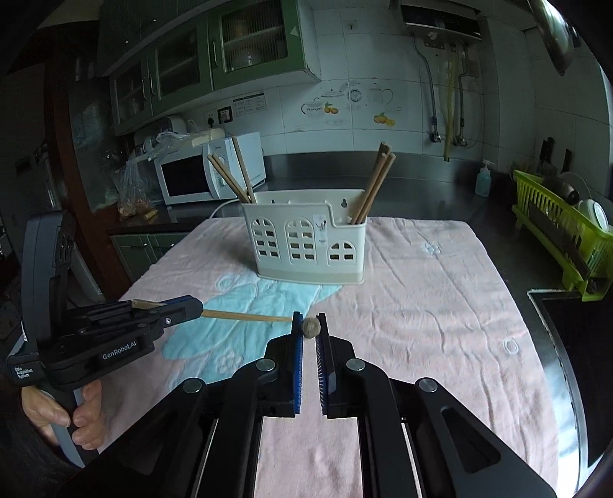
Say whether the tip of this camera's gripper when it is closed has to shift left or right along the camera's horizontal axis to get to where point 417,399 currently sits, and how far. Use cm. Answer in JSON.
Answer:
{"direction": "right", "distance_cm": 3.5}

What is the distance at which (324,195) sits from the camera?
374 millimetres

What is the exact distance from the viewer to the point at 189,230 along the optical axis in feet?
2.617

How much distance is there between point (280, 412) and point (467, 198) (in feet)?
3.246

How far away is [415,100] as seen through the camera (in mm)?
787

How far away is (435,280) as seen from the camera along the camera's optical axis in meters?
0.368

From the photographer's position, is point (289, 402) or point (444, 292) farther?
point (444, 292)

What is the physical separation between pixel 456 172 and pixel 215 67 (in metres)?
1.140

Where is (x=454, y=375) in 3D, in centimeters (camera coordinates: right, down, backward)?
(18.1, 14.0, -22.0)

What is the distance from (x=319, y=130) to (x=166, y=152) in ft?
2.331

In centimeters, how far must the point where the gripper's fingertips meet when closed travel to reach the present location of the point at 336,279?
26.4

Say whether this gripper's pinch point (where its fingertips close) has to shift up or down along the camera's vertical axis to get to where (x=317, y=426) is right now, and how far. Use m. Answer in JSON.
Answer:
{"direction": "down", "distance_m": 0.137}

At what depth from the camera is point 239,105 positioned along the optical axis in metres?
0.968

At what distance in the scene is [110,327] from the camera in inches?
4.38

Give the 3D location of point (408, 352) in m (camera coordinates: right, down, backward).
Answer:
(0.130, 0.115, -0.262)

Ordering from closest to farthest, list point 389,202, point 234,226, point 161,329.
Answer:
point 161,329, point 234,226, point 389,202

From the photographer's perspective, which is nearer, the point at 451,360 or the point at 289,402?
the point at 289,402

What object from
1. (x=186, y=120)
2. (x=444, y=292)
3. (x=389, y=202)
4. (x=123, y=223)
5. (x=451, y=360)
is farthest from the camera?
(x=186, y=120)

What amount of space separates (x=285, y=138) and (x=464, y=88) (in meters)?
0.915

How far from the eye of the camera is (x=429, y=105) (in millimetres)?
779

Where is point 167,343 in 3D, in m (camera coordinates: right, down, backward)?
(-0.215, 0.129, -0.305)

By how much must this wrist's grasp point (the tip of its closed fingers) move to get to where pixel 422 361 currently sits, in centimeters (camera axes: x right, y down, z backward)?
(14.4, 8.8, -11.8)

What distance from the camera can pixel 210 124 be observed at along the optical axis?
3.429 feet

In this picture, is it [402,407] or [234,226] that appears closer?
[402,407]

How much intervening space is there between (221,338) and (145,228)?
0.843 meters

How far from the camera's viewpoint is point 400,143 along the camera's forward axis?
926mm

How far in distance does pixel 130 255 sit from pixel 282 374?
127.9 cm
